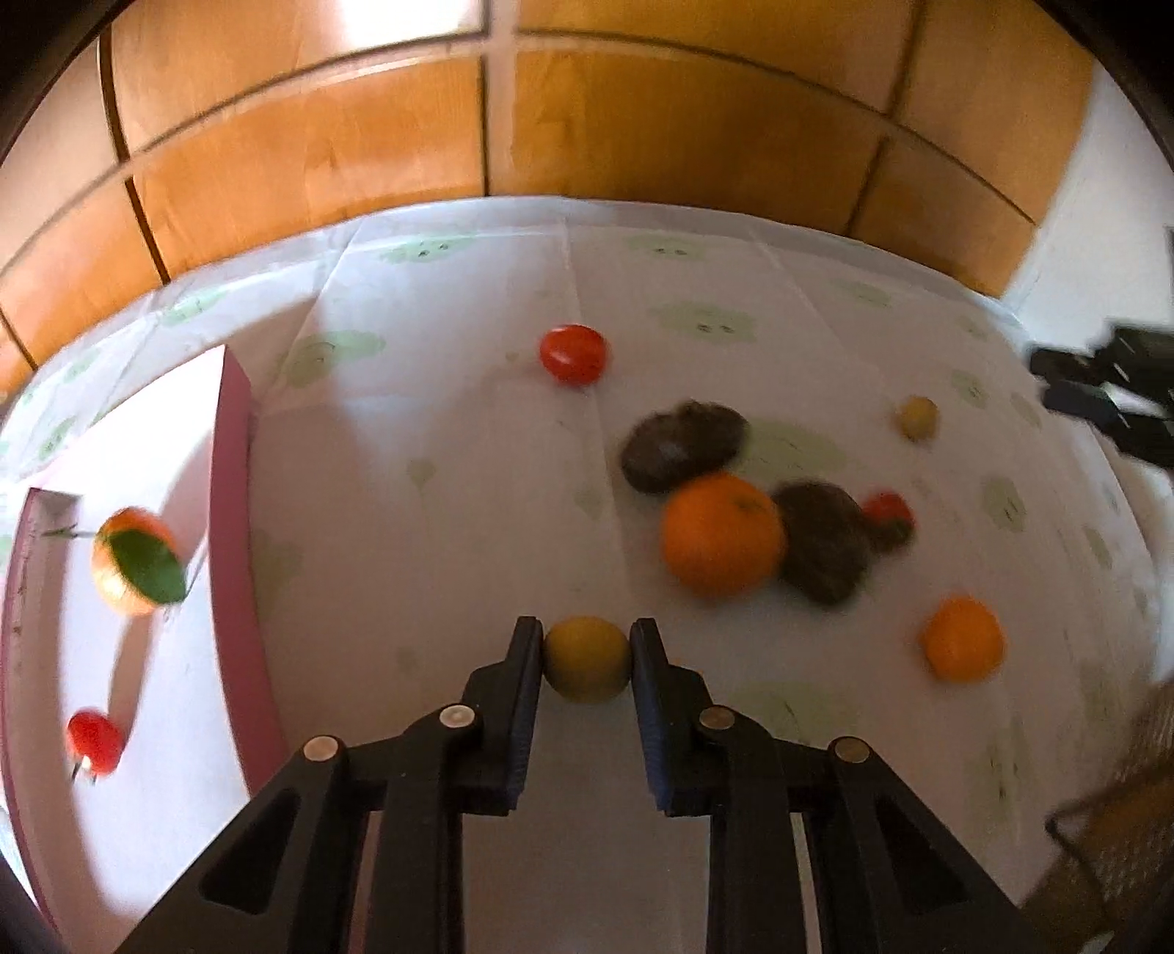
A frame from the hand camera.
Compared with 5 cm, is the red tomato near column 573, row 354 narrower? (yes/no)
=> Yes.
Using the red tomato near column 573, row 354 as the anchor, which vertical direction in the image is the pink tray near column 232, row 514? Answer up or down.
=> Down.
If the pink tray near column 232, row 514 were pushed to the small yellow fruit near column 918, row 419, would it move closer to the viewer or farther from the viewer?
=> Farther.
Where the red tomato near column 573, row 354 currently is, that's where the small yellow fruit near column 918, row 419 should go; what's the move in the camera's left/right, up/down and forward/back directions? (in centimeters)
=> Left 19.0 cm; up 1.4 cm; back 1.6 cm.
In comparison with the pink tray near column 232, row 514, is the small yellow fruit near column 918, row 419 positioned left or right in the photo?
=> Right.
